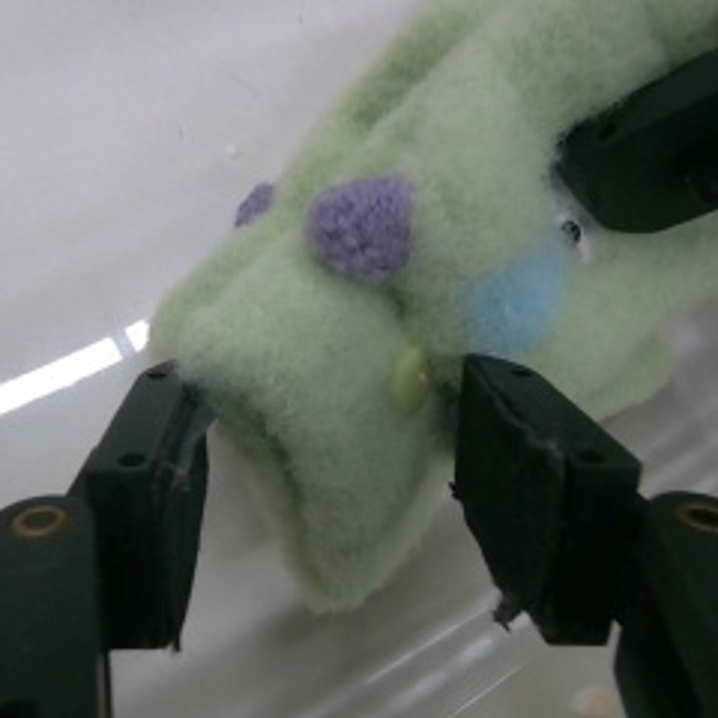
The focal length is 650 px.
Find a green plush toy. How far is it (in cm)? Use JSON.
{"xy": [414, 258], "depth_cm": 10.0}
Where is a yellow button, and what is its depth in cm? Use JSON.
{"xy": [408, 378], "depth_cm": 9.3}
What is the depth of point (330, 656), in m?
0.14
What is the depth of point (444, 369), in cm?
9.4
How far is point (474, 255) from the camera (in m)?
0.10
